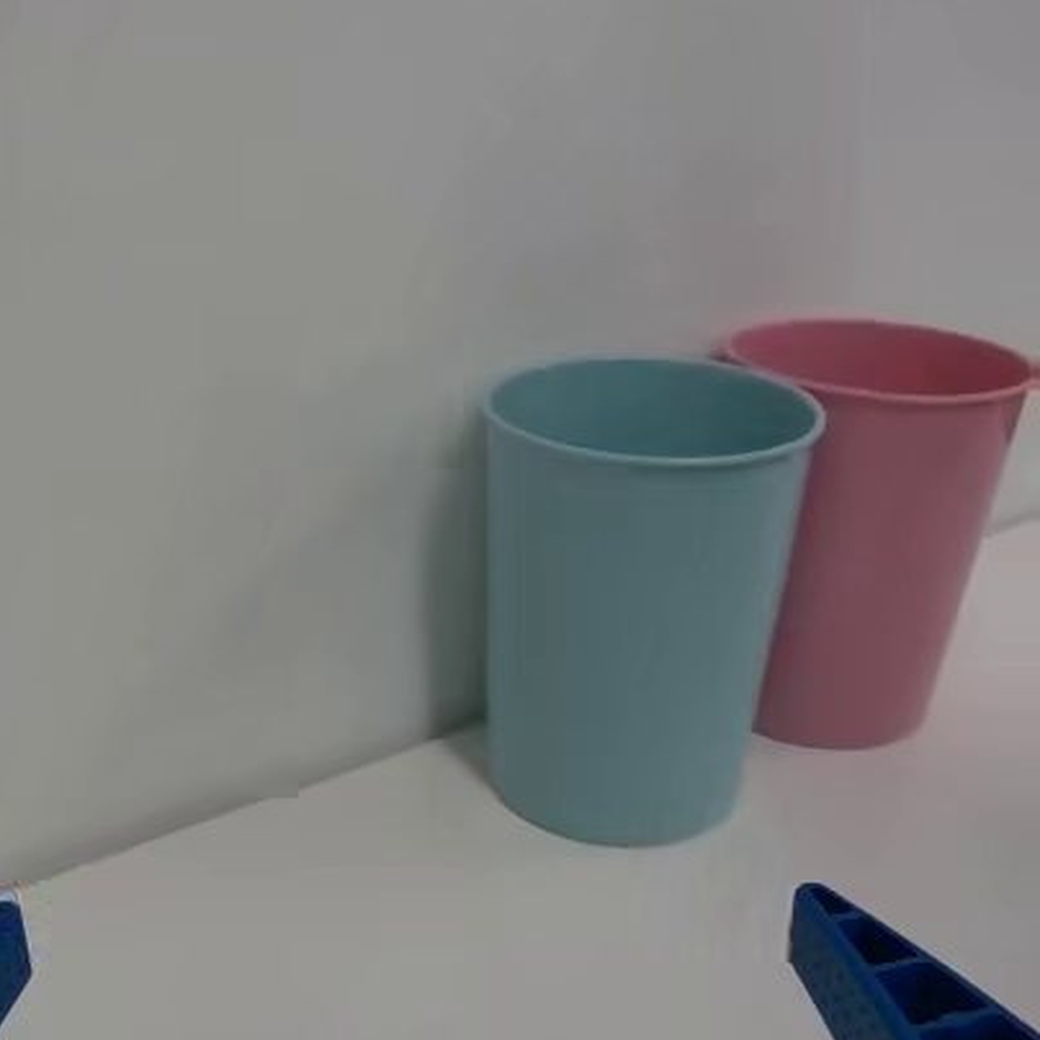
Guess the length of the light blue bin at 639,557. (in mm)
264
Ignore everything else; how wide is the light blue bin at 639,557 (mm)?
143
